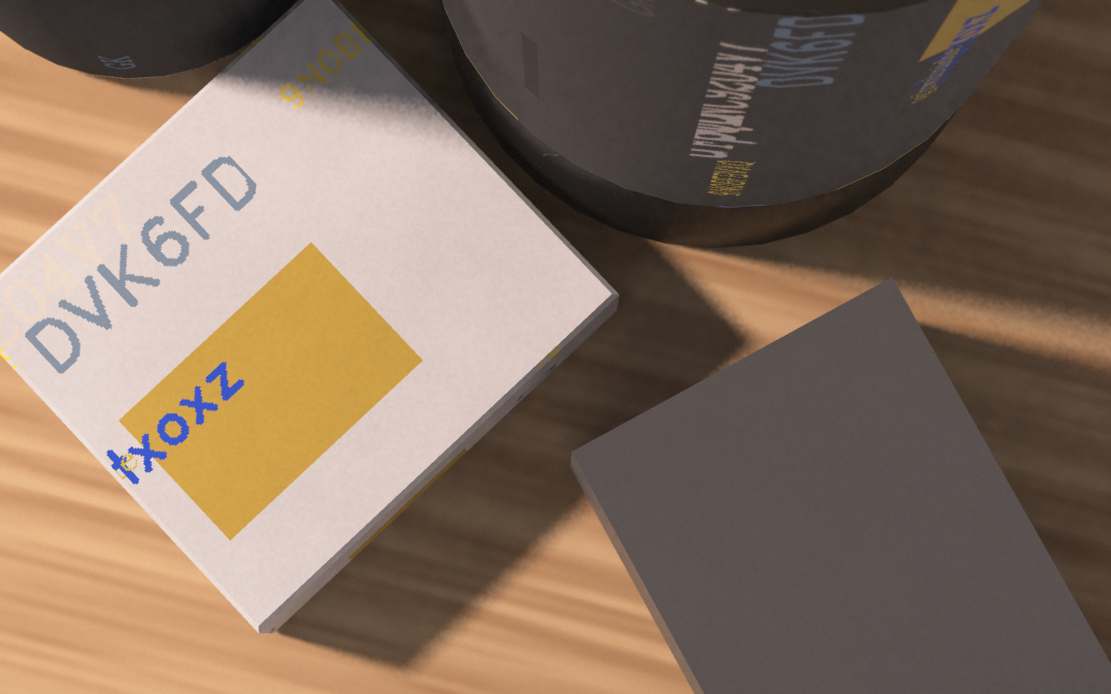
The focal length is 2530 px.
[request] The surface at (239, 189) is how far from the camera?
[reply] 382 millimeters
[request] Let me know the depth of the surface at (66, 245).
[reply] 381 millimeters
[request] How far into the scene is the surface at (300, 48), counting from the camera?
[reply] 384 millimeters
[request] Report the depth value at the surface at (804, 461).
[reply] 361 millimeters
[request] What depth does the camera see the surface at (1050, 689) at?
[reply] 358 millimeters
